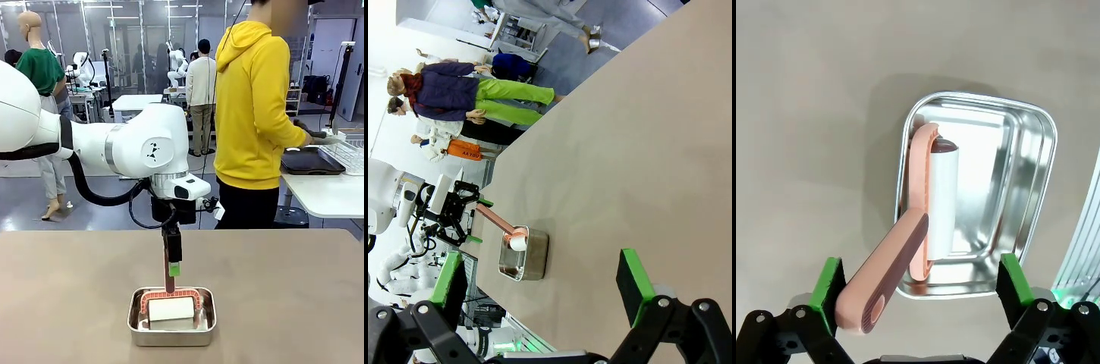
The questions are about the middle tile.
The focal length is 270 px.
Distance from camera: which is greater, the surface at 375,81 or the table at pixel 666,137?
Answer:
surface at 375,81
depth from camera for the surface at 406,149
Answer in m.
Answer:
4.390
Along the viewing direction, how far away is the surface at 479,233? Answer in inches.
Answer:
87.0
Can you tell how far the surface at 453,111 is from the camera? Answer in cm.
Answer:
218.4
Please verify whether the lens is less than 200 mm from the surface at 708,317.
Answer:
Yes.
